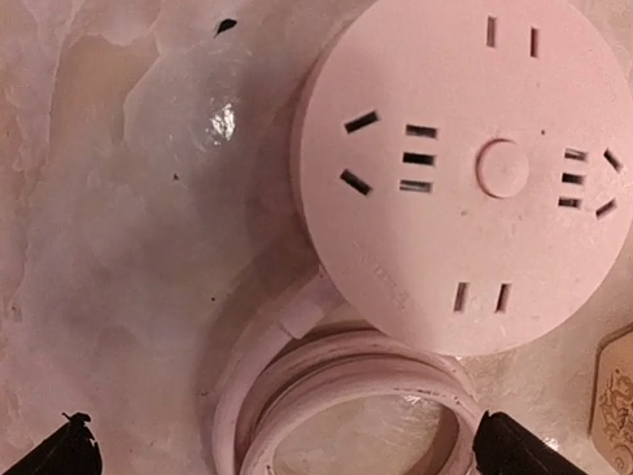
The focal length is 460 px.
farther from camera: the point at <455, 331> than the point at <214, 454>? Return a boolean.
false

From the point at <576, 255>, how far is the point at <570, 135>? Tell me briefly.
Somewhere around 0.033 m.

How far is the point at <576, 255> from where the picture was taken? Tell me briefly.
Somewhere near 0.115 m.

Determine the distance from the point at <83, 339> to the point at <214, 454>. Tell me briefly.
Roughly 0.059 m.

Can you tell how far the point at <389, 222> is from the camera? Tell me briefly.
Roughly 0.106 m from the viewpoint.

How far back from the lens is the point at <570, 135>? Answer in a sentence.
The camera is 0.106 m from the point at <570, 135>.

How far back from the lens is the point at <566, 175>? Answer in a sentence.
It's about 0.109 m away.

